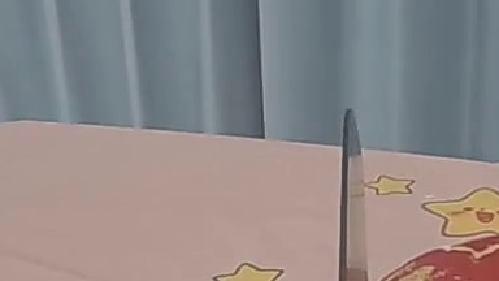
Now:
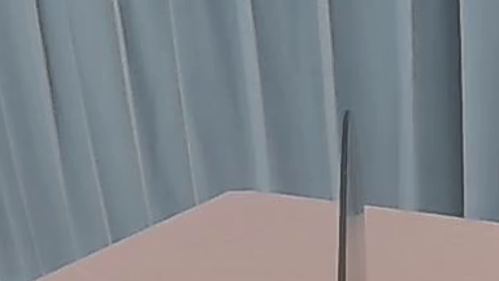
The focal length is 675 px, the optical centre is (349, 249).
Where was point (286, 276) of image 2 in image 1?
[38, 200]
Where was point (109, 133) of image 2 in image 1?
out of view
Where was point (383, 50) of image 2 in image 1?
out of view
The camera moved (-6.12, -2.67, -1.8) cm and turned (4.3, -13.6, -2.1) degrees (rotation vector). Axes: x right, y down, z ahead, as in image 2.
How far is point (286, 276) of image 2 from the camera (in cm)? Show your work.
Same point in image 1: (38, 200)
Lens distortion: too large to triangulate
Estimated depth ≈ 53.3 cm
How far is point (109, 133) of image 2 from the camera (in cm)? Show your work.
Same point in image 1: out of view, so can't triangulate
Estimated depth ≈ 167.0 cm
